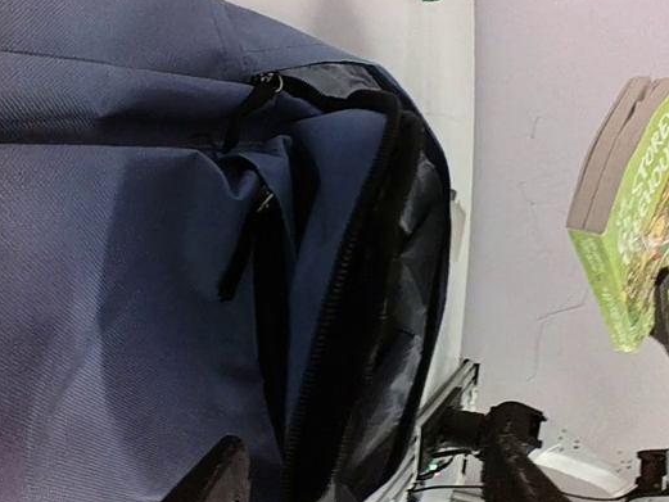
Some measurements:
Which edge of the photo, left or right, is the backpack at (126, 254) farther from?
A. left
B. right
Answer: B. right
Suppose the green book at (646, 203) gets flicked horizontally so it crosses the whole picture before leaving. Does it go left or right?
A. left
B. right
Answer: A. left
